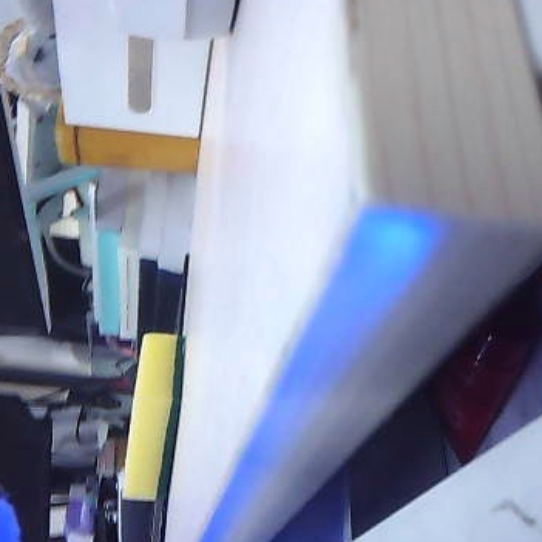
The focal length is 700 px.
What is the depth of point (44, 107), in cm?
84.1
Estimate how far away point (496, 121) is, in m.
0.08
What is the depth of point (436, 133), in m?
0.08
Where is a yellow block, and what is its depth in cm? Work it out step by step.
Location: (156, 366)
Edge pixels: (138, 498), (162, 333)
Apparent size = √((162 − 138)² + (498 − 333)²) = 167 px
True size ≈ 12.3 cm
Distance = focal length × true size ÷ apparent size = 700 × 12.3 ÷ 167 = 51.6 cm
